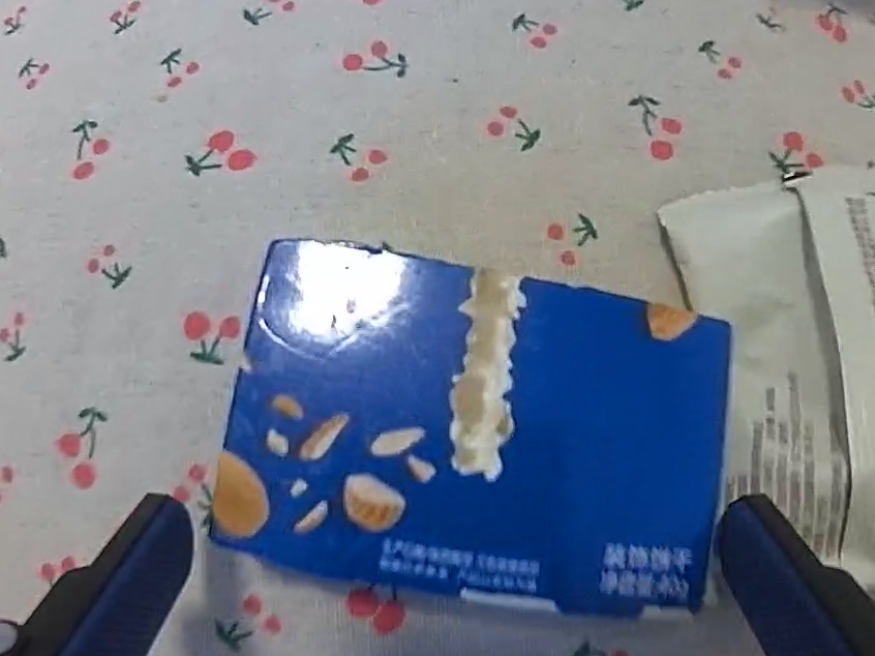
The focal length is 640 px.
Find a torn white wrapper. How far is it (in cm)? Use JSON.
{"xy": [821, 357], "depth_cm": 12.3}
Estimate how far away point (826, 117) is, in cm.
15.9
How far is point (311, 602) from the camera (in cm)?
12.2
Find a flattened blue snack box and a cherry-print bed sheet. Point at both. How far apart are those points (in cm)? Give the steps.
Flattened blue snack box: pixel (480, 437), depth ≈ 10.8 cm
Cherry-print bed sheet: pixel (374, 89), depth ≈ 15.4 cm
Offset in the image plane ≈ 8.3 cm
Depth offset = 15.4 - 10.8 = 4.6 cm
Straight-line distance = √(offset in the image plane² + depth offset²) = √(8.3² + 4.6²) = 9.5 cm
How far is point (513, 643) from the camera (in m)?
0.121
